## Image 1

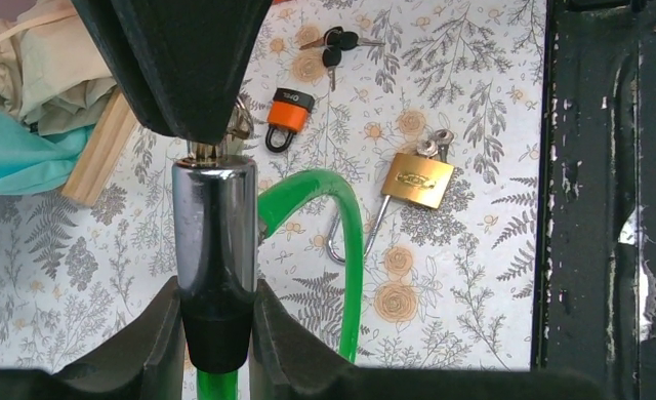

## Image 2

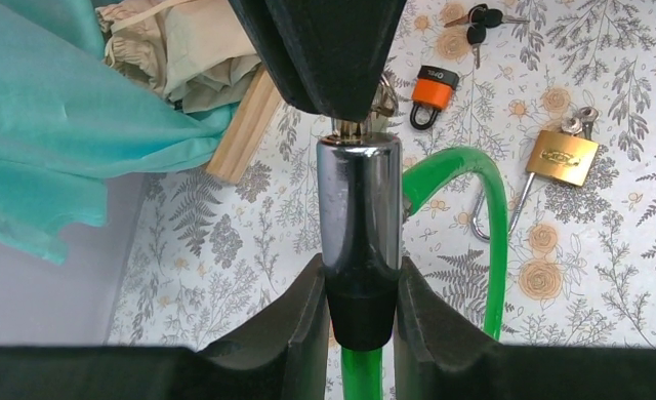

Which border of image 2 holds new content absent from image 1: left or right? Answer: left
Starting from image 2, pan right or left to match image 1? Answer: right
